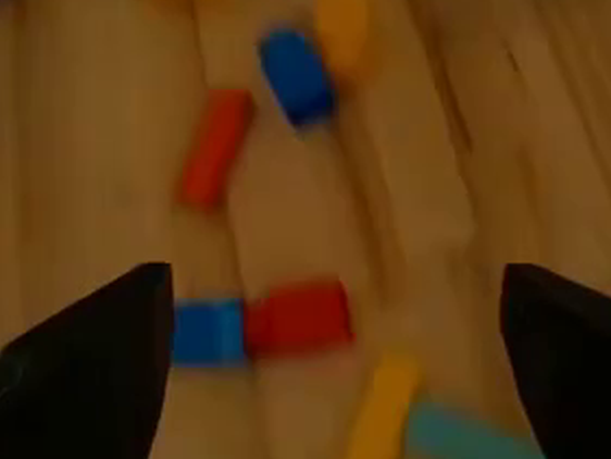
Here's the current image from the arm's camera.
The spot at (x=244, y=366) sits 15.4 inches from the camera.
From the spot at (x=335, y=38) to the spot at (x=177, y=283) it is 6.7 inches.
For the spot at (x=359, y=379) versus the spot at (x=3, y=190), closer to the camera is the spot at (x=359, y=379).
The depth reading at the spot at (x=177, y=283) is 16.2 inches.
